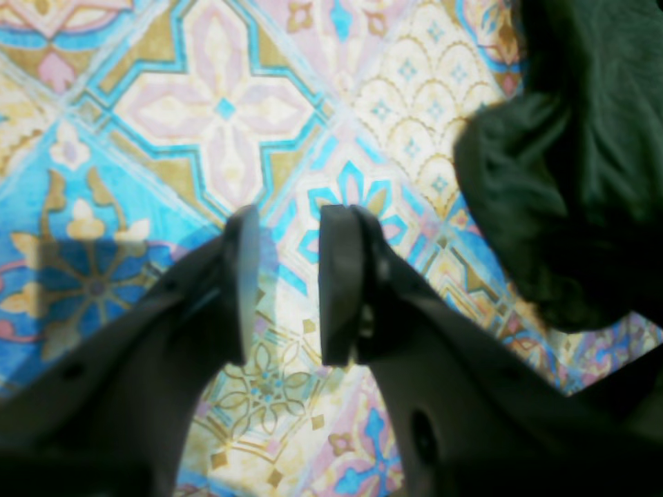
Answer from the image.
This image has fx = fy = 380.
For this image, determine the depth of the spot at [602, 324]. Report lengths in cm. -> 28.9 centimetres
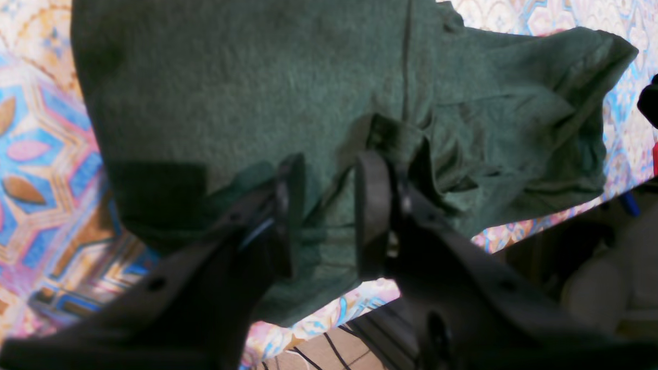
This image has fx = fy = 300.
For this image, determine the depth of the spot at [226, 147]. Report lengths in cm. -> 14.9 centimetres
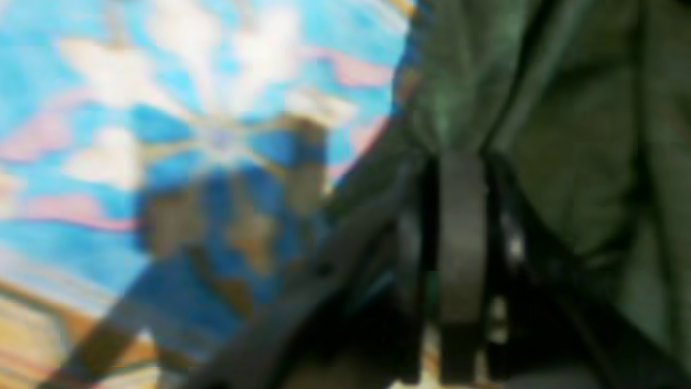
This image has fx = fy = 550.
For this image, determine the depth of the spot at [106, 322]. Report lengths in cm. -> 13.5 centimetres
